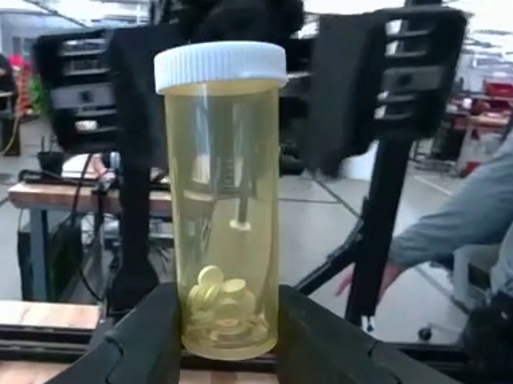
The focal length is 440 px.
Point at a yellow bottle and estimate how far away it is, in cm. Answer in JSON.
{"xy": [219, 78], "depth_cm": 8.7}
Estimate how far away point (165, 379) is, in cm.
7.2
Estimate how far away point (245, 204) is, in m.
0.09
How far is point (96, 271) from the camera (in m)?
2.63
